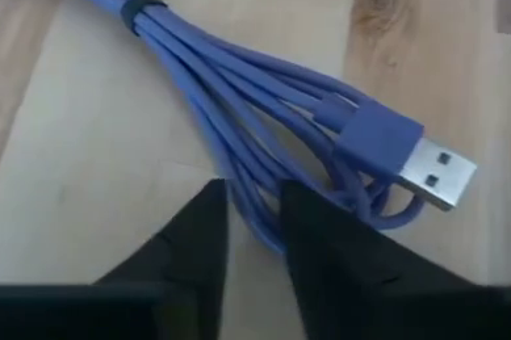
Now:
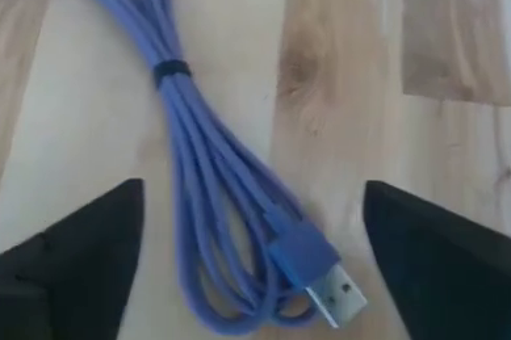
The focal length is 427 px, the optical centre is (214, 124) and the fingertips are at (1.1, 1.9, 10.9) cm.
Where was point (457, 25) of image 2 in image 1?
out of view
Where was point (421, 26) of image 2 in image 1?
out of view
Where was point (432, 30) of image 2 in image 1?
out of view
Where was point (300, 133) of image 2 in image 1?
[376, 65]
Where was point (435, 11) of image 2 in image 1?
out of view
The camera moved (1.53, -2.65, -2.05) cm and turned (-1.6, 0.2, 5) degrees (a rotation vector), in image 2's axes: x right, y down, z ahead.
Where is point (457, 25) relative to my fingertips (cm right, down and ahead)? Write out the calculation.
Same point in image 1: out of view, so can't triangulate
Depth by eye ≈ 14.5 cm
Right of the camera = (x - centre x) * depth / focal length = (457 - 214) * 14.5 / 427 = 8.3 cm
Down from the camera = (y - centre y) * depth / focal length = (25 - 124) * 14.5 / 427 = -3.4 cm
Offset = (right, down, depth) - fingertips = (8.3, -3.4, 14.5) - (1.1, 1.9, 10.9) = (7.2, -5.3, 3.6) cm
Would the fingertips close on that exact spot? no
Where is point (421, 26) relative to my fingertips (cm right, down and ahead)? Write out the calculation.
Same point in image 1: out of view, so can't triangulate
Depth by eye ≈ 14.6 cm
Right of the camera = (x - centre x) * depth / focal length = (421 - 214) * 14.6 / 427 = 7.1 cm
Down from the camera = (y - centre y) * depth / focal length = (26 - 124) * 14.6 / 427 = -3.4 cm
Offset = (right, down, depth) - fingertips = (7.1, -3.4, 14.6) - (1.1, 1.9, 10.9) = (6.0, -5.3, 3.7) cm
Would the fingertips close on that exact spot? no
